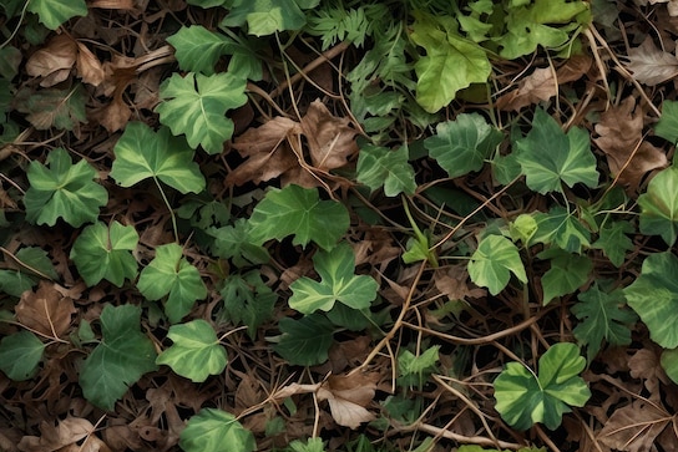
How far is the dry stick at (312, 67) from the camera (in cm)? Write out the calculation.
Edge pixels: (269, 95), (348, 42)
Physical size ≈ 6.8 cm
Apparent size = √((348 − 269)² + (95 − 42)²) = 95 px
Focal length ≈ 2110 px
Distance from the camera = focal length × physical size / apparent size = 2110 × 6.8 / 95 = 151.0 cm
